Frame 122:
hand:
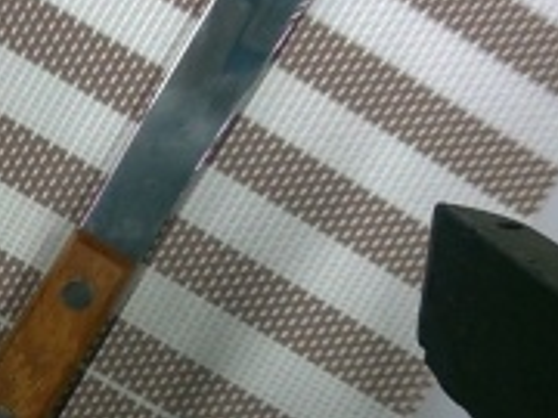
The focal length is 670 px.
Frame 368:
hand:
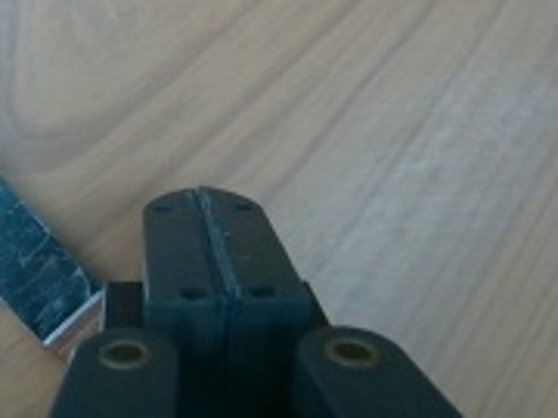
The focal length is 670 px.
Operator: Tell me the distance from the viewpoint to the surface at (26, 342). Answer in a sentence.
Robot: The photo places the surface at (26, 342) at a depth of 106 mm.
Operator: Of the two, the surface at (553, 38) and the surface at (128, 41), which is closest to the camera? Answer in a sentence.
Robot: Between the surface at (553, 38) and the surface at (128, 41), the one more in the foreground is the surface at (128, 41).
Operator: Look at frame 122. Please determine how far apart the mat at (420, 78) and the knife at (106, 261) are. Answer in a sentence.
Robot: The actual distance between the mat at (420, 78) and the knife at (106, 261) is close to 68 mm.
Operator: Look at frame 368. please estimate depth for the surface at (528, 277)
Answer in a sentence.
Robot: In camera coordinates, the surface at (528, 277) has a depth of 136 mm.
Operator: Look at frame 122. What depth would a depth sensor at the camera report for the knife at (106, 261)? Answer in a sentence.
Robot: The distance from the camera to the knife at (106, 261) is 118 mm.
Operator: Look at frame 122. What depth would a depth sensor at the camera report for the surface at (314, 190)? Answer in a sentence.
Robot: The surface at (314, 190) lies at roughly 132 mm from the camera.
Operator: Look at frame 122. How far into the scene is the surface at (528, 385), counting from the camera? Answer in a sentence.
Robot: Judging by eye, the surface at (528, 385) is 80 mm from the camera.
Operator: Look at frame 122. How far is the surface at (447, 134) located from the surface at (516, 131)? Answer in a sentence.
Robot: Taking depth into account, the surface at (447, 134) and the surface at (516, 131) are 13 mm apart.
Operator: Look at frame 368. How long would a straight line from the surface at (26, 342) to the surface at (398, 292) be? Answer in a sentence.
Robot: The straight-line distance between the surface at (26, 342) and the surface at (398, 292) is 66 mm.
